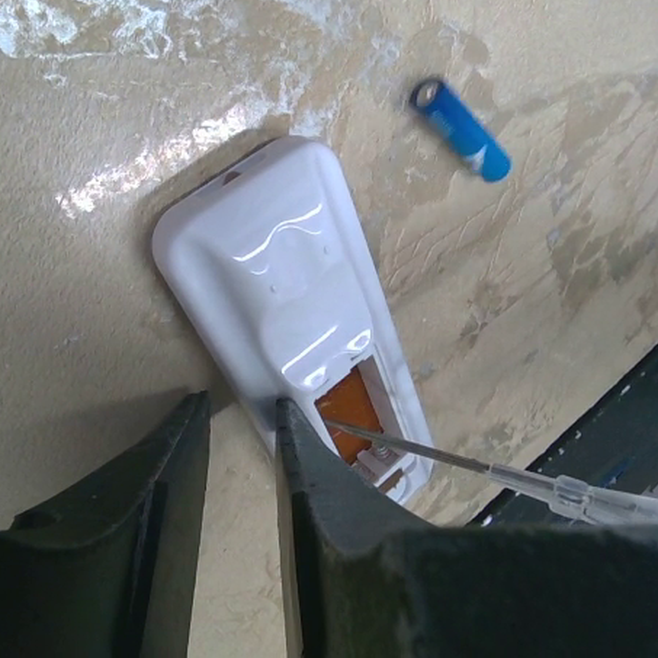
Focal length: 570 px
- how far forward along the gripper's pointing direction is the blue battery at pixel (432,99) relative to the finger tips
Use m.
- around 0.070m
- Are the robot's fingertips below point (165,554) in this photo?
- no
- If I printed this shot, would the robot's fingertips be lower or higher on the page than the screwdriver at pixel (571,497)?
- higher
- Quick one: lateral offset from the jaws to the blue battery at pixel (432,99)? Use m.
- right 0.054m
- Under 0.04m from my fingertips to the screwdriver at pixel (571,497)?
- no
